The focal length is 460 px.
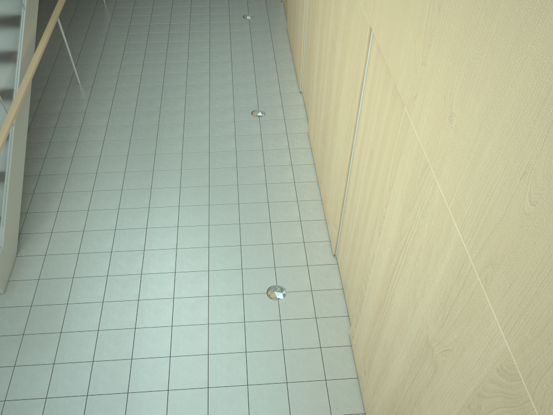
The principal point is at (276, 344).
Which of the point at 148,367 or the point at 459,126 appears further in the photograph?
the point at 148,367

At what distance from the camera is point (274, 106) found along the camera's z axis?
611 cm

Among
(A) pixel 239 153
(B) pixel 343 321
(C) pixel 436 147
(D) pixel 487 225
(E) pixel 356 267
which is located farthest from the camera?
(A) pixel 239 153

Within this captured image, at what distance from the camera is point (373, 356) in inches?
129

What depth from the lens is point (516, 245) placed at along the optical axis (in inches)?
57.2

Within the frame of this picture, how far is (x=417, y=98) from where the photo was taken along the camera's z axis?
2.18m

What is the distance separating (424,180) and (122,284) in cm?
308

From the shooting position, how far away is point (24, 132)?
4.87 metres

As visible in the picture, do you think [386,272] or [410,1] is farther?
[386,272]

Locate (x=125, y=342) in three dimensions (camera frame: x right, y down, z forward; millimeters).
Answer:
(-1315, -18, 3983)

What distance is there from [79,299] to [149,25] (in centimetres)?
571

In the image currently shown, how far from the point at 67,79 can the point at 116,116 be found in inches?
50.7

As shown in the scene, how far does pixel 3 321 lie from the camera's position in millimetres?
4095

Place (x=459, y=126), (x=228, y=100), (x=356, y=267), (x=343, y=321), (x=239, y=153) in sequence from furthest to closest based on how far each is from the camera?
1. (x=228, y=100)
2. (x=239, y=153)
3. (x=343, y=321)
4. (x=356, y=267)
5. (x=459, y=126)

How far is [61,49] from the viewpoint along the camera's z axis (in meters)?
6.93

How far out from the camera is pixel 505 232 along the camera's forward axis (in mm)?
1512

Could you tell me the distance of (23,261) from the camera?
14.8 ft

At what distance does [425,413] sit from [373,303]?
1.07m

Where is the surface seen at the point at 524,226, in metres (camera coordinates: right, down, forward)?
(0.76, -0.36, 1.41)

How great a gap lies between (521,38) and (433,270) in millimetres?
942

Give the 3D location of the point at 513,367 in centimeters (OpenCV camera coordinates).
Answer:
(78, 7, 151)

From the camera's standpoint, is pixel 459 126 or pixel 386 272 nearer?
pixel 459 126

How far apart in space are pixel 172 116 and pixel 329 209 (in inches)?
110
